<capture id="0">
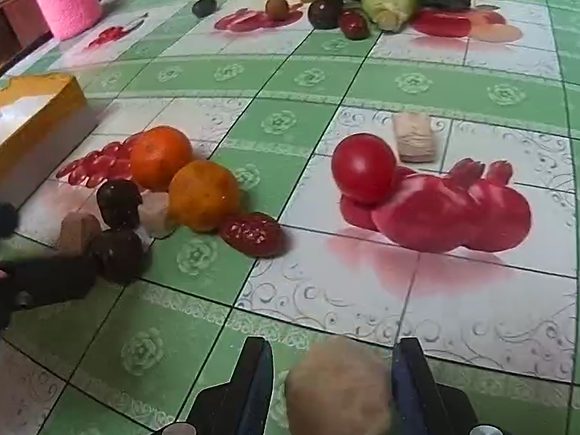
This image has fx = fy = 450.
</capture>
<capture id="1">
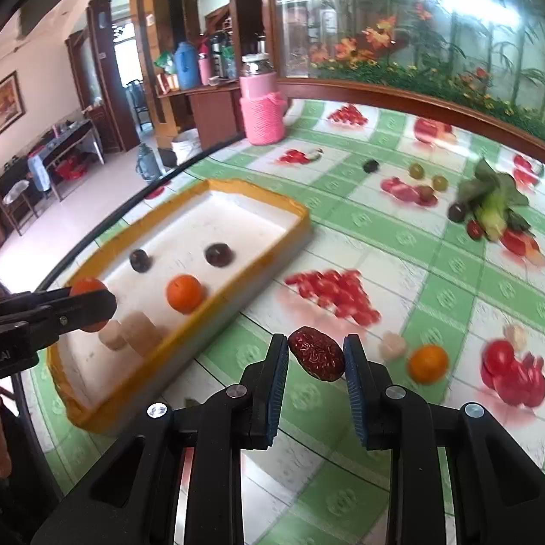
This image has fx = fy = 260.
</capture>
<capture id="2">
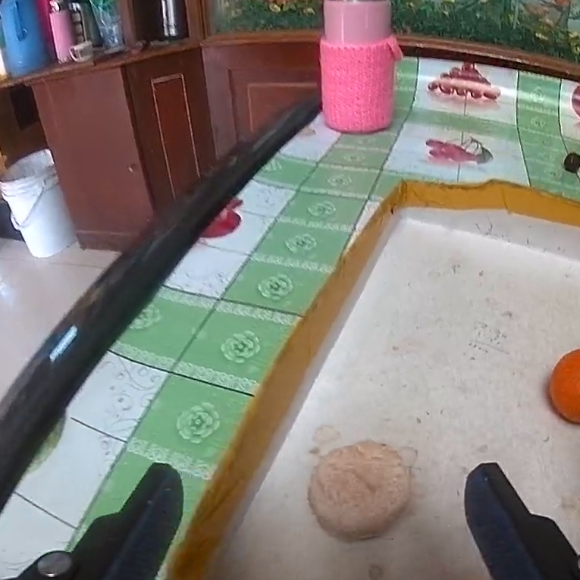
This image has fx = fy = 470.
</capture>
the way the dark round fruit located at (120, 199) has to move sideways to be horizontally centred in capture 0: right.
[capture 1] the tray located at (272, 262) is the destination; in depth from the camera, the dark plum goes closer
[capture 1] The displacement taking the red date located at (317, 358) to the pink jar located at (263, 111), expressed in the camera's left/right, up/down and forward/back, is 9 cm left, 33 cm up and 29 cm forward.
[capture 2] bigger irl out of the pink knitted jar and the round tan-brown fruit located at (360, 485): the pink knitted jar
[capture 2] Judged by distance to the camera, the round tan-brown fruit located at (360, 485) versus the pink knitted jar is closer.
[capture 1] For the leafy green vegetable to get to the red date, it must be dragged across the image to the left.
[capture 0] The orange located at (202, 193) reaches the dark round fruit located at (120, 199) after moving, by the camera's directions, 5 cm left, 0 cm down and 2 cm forward.
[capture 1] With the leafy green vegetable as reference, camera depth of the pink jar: farther.
